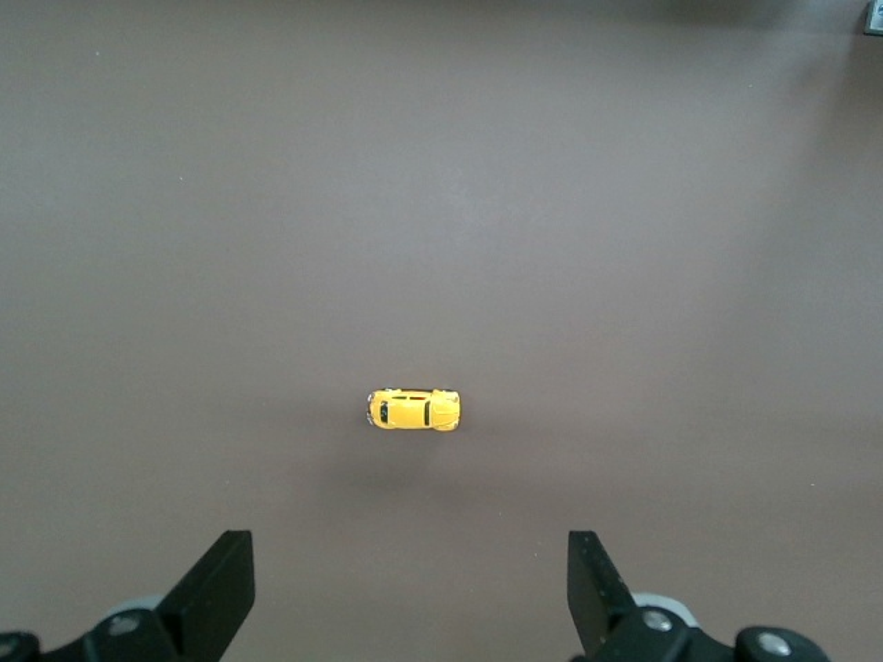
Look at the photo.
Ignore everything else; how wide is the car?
4.4 centimetres
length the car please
11.0 centimetres
